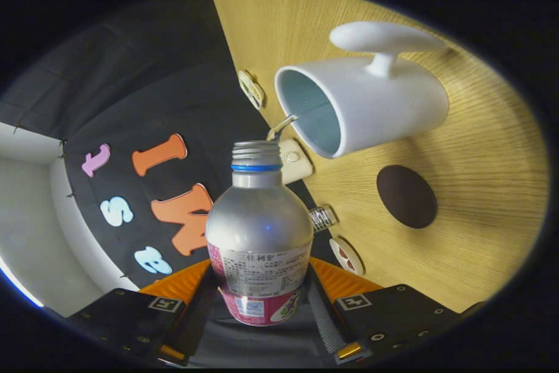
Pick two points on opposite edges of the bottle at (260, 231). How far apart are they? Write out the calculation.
True size ≈ 6.0 cm
Endpoints: (207, 244), (311, 220)
Size in the image = √((311 - 207)² + (244 - 220)²) = 107 px
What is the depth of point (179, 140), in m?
0.709
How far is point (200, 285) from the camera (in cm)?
10.2
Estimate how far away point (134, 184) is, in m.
0.738
